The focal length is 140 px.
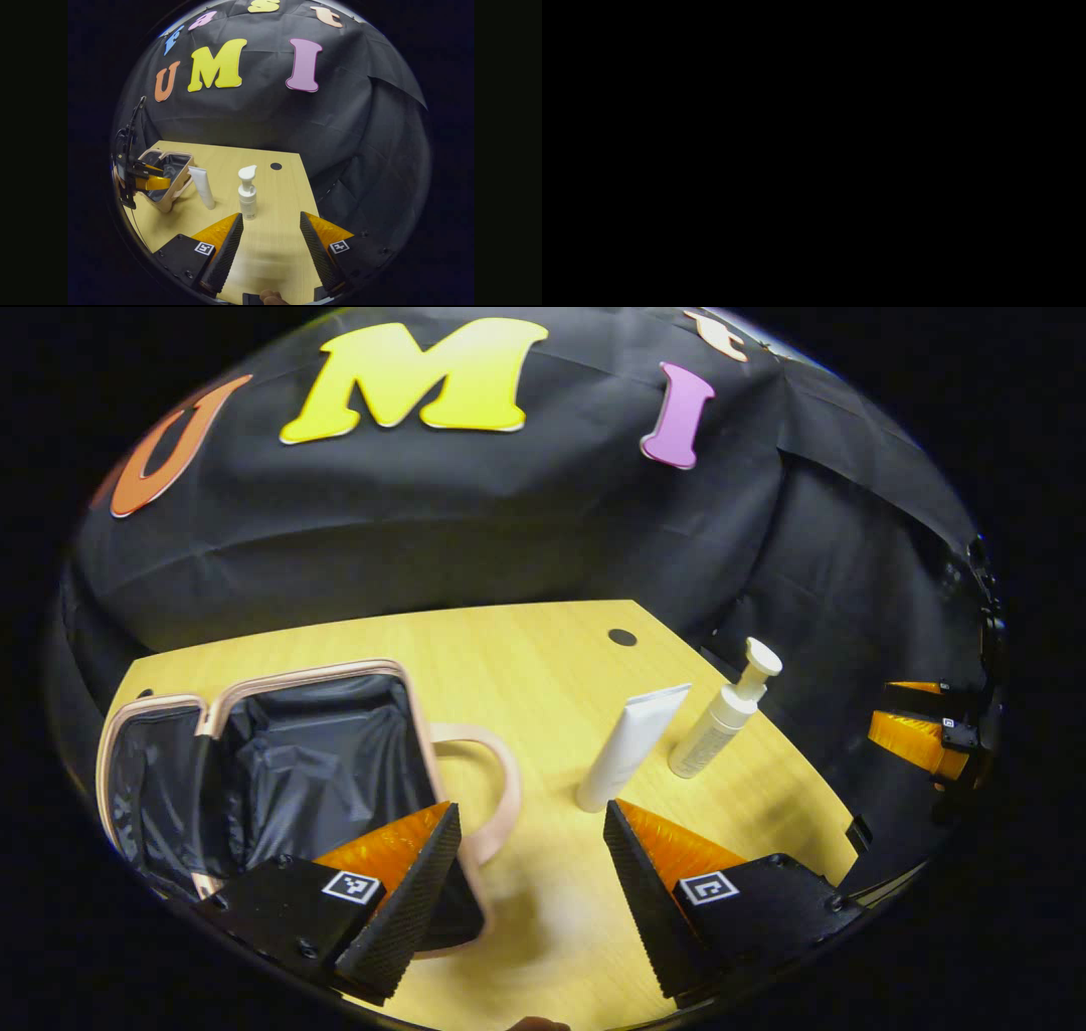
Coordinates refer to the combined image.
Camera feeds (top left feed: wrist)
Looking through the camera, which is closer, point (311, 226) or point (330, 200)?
point (311, 226)

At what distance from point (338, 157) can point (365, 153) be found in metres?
0.19

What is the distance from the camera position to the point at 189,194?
18.52 inches

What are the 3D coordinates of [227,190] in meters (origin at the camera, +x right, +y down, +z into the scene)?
(-0.166, 0.113, 0.521)

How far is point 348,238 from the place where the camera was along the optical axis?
76mm

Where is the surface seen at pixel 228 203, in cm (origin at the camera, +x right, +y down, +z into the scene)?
(-14.7, 15.5, 46.9)

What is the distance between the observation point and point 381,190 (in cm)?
61.7

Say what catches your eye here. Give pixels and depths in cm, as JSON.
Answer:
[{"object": "tube", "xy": [202, 187], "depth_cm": 34.9}, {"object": "pump bottle", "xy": [247, 193], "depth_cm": 34.0}]

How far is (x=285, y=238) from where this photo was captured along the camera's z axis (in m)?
0.38

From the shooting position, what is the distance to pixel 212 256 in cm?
6.7

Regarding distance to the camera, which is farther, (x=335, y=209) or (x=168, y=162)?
(x=335, y=209)

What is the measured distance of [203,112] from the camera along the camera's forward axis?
67.6cm

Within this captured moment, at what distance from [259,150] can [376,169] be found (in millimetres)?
734

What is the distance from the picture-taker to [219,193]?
50.5 centimetres

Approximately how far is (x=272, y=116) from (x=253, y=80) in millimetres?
236

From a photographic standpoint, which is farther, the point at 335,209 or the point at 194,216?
the point at 335,209

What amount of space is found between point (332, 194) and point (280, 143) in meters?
0.68

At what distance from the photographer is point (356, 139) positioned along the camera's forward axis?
767 mm
